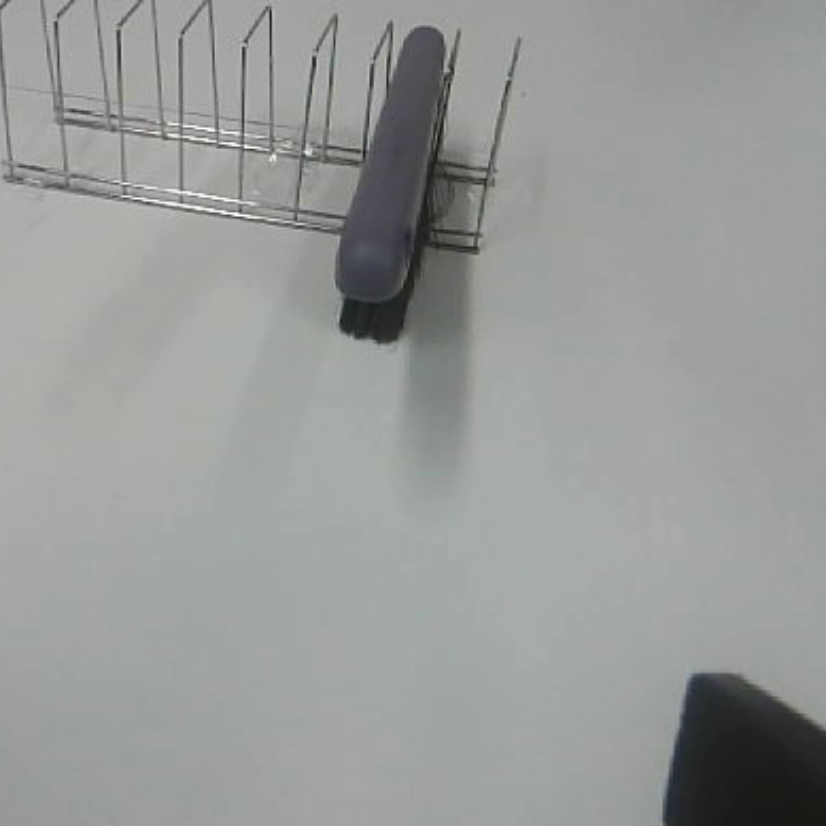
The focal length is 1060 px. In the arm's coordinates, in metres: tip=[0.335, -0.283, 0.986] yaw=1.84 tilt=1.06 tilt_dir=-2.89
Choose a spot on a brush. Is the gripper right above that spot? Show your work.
Brush: at (391, 179)
Spot straight below the gripper: below the picture
Error right in the picture ≈ 0.050 m
Error up in the picture ≈ 0.362 m
Picture right, in the arm's axes = (cos(yaw), sin(yaw)) = (cos(1.84), sin(1.84)) = (-0.266, 0.964)
Picture up, in the arm's axes = (-sin(yaw), cos(yaw)) = (-0.964, -0.266)
Move = error right × picture right + error up × picture up = 0.050 × (-0.266, 0.964) + 0.362 × (-0.964, -0.266) = (-0.362, -0.048) m
Target = tip + move = (0.335, -0.283) + (-0.362, -0.048) = (-0.027, -0.331) m
Length of the move = √((-0.362)² + (-0.048)²) = 0.365 m
Lined up (within 0.02 m)? 0.365 ≥ 0.02, so no
